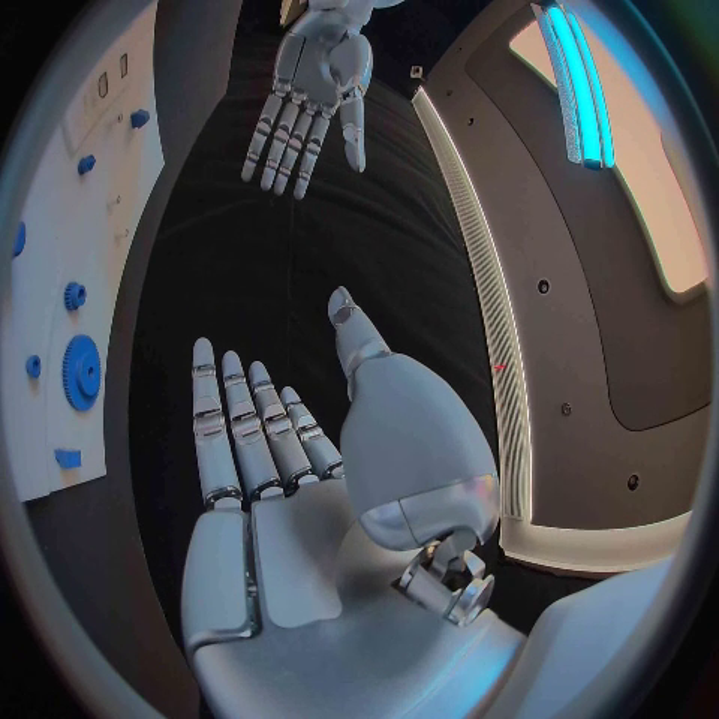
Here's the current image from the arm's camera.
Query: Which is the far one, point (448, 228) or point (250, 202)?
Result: Point (448, 228)
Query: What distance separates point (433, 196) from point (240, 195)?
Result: 1.267 m
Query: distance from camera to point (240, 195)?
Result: 0.618 m
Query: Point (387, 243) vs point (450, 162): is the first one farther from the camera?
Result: No
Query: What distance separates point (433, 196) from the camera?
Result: 1.222 m
